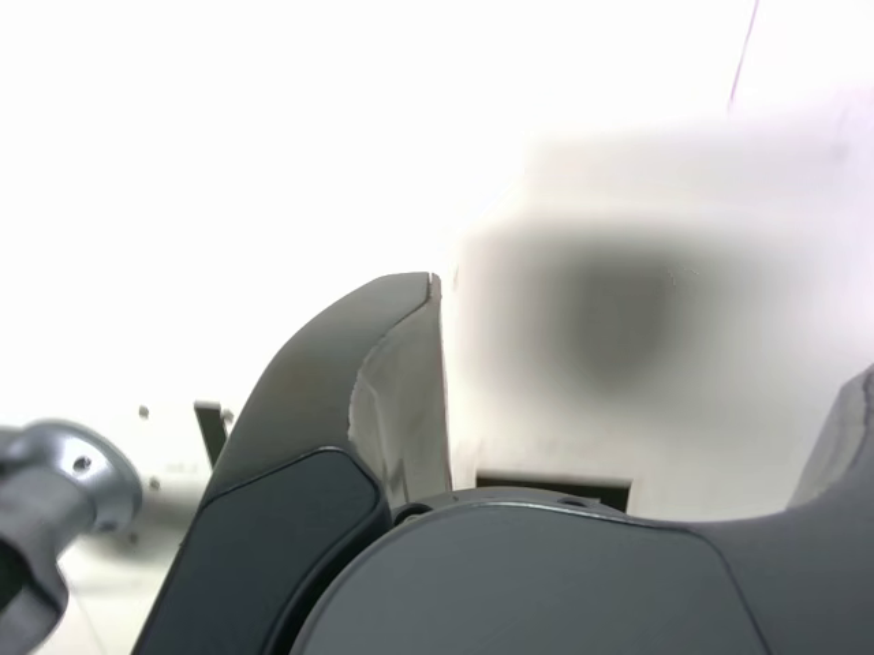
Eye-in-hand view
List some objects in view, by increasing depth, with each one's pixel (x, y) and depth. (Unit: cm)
- black plastic part: [253, 562], 6.2 cm
- black plastic part: [616, 497], 33.8 cm
- black plastic part: [212, 426], 36.5 cm

